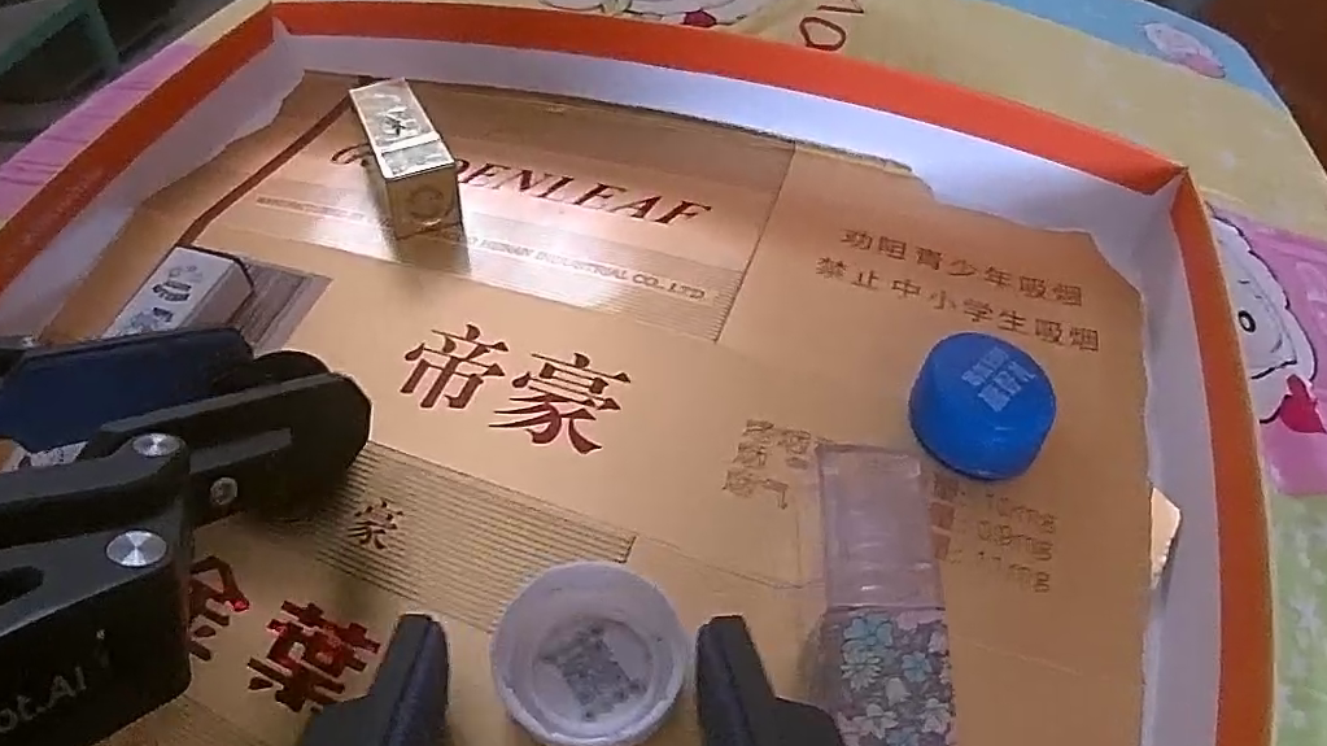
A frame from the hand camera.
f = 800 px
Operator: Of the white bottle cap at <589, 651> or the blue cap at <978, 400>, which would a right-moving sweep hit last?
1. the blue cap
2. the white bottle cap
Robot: 1
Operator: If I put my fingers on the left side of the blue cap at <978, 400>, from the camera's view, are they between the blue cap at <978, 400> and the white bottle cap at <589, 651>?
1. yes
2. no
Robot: 1
